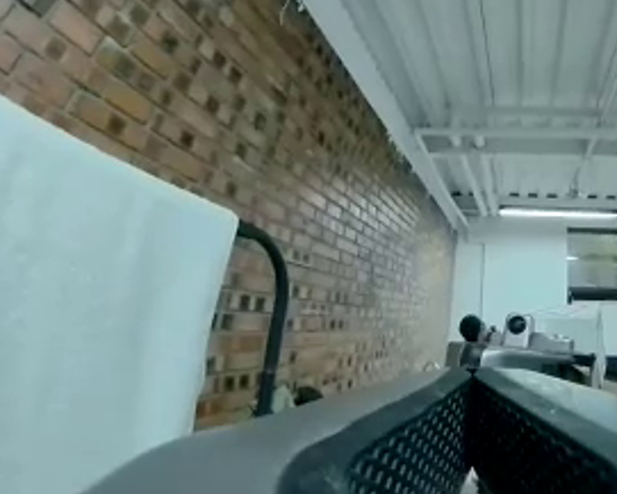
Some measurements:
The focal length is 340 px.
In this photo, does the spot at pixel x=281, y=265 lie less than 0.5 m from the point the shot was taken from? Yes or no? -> No
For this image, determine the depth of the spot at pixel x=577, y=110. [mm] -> Maybe 1713 mm.
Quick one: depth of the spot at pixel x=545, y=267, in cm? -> Approximately 318.0 cm.
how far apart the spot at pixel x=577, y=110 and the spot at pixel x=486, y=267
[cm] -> My estimate is 222.1 cm.
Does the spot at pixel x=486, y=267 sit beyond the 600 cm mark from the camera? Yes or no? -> No
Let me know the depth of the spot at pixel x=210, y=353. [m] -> About 1.017 m from the camera.
